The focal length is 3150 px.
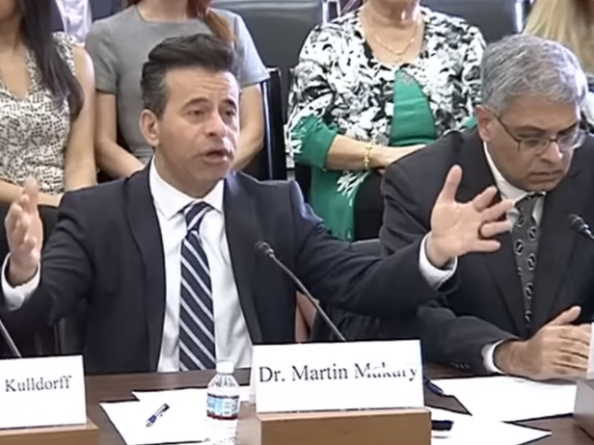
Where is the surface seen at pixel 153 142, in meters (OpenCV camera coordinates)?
(-0.25, -0.14, 5.55)

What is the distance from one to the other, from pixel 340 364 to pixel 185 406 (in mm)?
537

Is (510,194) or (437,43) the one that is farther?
(437,43)

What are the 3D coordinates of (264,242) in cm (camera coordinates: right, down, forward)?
(-5, 3, 535)

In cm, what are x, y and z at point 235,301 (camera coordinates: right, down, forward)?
(-10, 14, 538)

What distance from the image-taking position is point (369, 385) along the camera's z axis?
394 cm

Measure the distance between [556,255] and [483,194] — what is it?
1.26 ft

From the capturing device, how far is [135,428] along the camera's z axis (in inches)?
167

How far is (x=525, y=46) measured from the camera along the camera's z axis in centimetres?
545

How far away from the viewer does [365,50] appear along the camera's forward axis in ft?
24.7

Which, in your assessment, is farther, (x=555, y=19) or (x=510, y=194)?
(x=555, y=19)

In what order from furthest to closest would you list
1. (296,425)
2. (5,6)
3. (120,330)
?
1. (5,6)
2. (120,330)
3. (296,425)

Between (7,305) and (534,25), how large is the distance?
10.0 feet

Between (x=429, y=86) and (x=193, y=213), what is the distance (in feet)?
7.00

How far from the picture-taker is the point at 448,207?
510cm

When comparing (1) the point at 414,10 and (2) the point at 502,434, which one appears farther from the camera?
(1) the point at 414,10

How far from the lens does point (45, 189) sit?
7.24m

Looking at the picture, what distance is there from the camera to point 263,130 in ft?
24.4

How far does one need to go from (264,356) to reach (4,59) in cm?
348

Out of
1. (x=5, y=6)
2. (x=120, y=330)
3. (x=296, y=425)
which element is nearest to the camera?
(x=296, y=425)

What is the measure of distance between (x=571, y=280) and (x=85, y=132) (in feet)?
6.94

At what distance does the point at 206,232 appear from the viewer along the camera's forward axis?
545 cm

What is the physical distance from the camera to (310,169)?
757 cm
